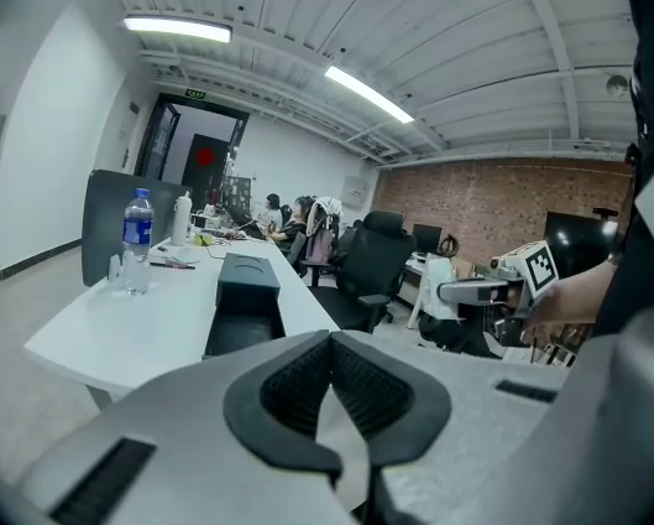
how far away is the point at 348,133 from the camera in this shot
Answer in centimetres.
313.8 centimetres.
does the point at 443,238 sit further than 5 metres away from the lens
Nope.
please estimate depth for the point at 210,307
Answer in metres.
0.396 metres.
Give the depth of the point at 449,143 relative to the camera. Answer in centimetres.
247.1 centimetres.
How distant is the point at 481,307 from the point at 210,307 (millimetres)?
537 millimetres.
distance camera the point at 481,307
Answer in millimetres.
246 millimetres.
